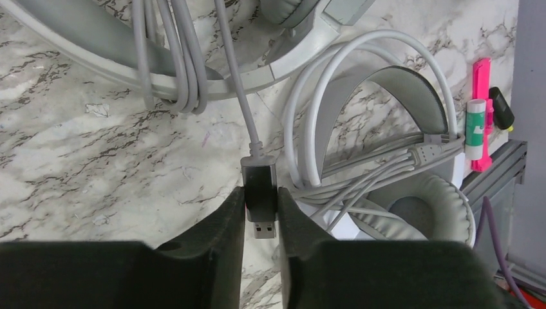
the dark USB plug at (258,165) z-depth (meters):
0.135
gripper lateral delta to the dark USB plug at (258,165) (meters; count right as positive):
-0.001
